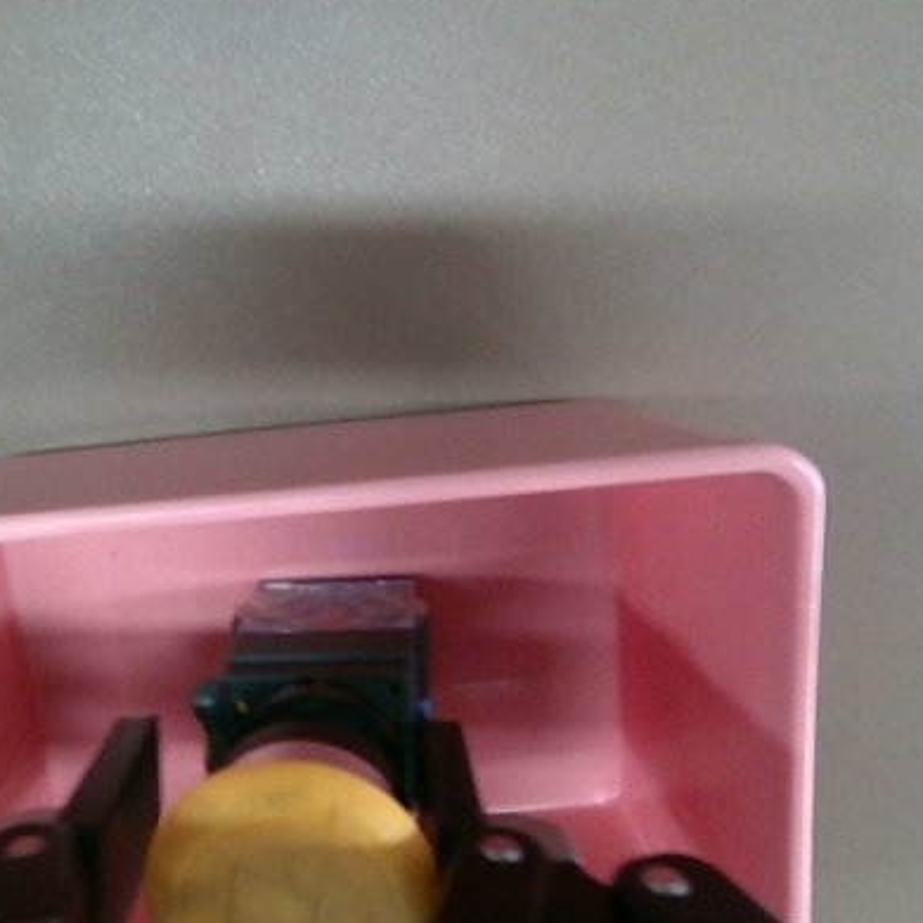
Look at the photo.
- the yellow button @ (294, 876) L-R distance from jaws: 3 mm right
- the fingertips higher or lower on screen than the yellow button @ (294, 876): higher
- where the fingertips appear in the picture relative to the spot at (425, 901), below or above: above
